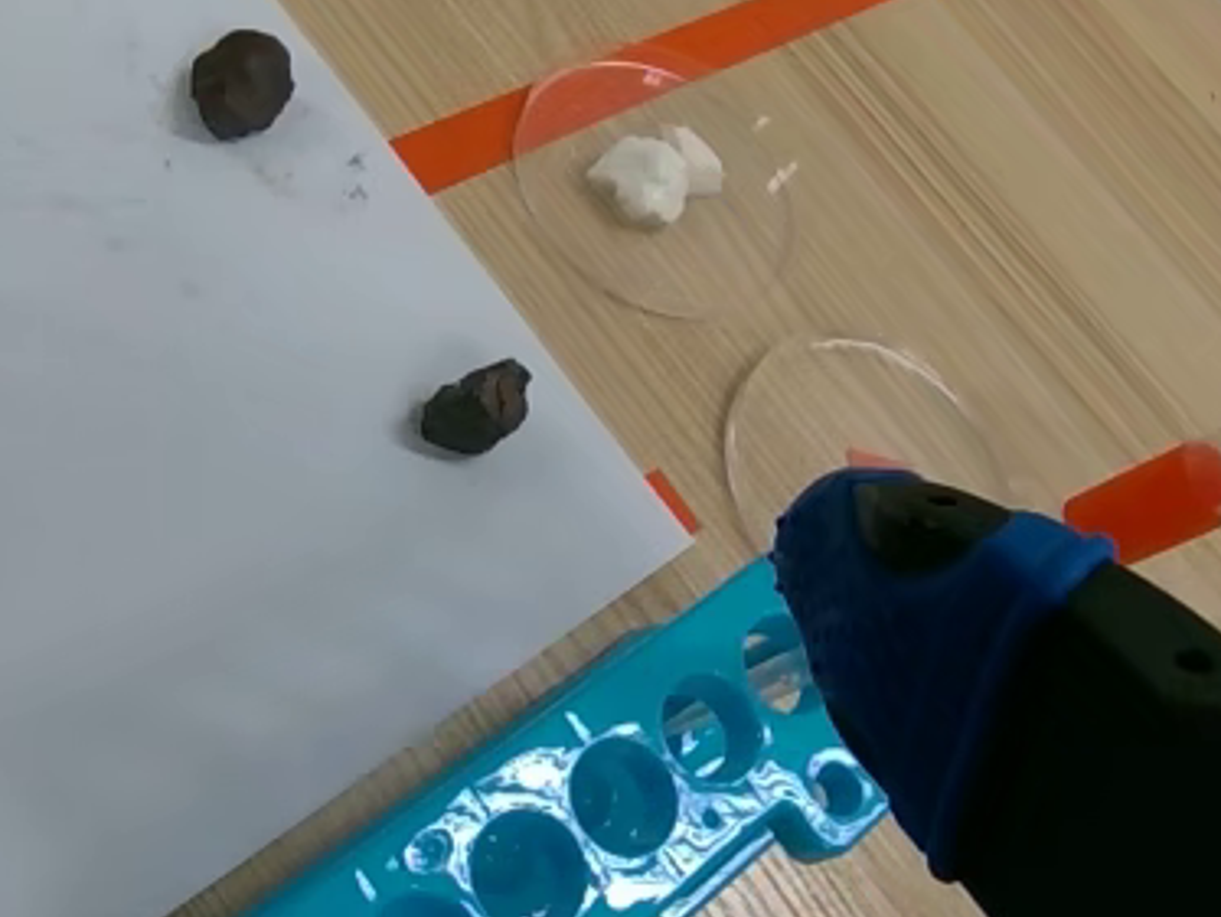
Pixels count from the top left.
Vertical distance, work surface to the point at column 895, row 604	19.3 centimetres
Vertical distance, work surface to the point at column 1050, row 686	20.4 centimetres
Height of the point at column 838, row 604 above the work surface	18.6 centimetres
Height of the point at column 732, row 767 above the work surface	2.0 centimetres
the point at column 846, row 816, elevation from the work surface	2.2 centimetres
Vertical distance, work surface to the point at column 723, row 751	1.9 centimetres
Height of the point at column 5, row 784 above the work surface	0.0 centimetres
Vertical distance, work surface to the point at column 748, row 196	0.0 centimetres
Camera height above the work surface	27.4 centimetres
